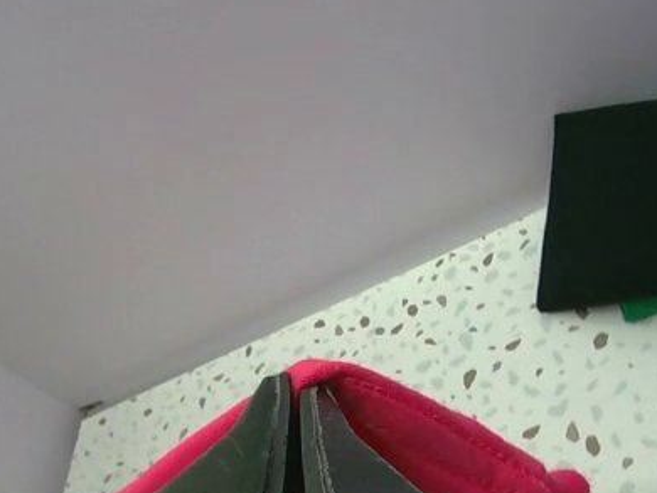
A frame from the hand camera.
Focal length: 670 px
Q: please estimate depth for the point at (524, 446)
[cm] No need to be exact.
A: 63cm
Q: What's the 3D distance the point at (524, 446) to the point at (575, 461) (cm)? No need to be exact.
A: 5cm
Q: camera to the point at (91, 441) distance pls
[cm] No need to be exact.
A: 107cm
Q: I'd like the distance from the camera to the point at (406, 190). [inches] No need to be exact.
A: 33in
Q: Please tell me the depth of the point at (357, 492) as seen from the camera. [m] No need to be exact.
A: 0.08m
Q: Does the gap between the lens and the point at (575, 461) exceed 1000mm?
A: nope
